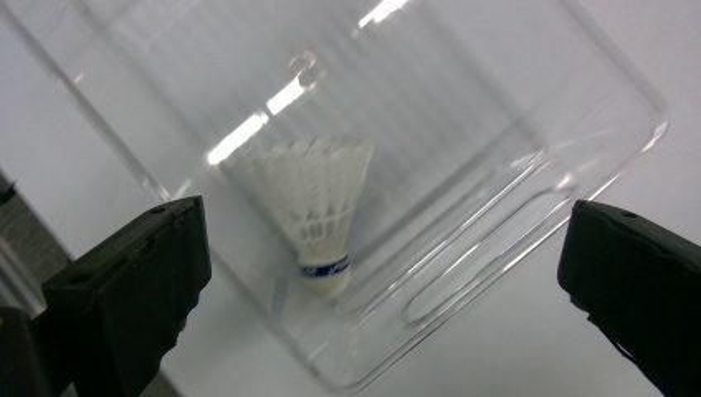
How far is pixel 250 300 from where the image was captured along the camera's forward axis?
20.9cm

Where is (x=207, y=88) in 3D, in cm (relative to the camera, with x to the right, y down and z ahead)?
(-8.3, -6.4, 20.8)

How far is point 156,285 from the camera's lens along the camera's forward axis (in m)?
0.07

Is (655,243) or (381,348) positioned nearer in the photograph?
(655,243)

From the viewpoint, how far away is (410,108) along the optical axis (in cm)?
20.4

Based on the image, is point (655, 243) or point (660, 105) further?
point (660, 105)

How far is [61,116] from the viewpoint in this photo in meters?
0.21

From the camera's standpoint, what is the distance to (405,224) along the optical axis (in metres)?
0.20

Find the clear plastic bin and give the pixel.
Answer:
[581,108]

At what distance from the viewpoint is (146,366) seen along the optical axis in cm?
6.6

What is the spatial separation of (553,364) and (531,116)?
0.14 metres

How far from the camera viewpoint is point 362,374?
0.683ft

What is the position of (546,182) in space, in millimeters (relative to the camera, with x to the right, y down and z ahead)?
(111, -9, 202)

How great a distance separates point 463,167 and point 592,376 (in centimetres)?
14.1

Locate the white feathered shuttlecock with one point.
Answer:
(321,217)

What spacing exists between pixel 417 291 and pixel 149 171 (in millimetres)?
171

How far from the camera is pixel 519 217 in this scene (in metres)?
0.20

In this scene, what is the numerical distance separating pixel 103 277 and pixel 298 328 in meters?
0.16

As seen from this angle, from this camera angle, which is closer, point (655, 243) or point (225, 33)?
point (655, 243)
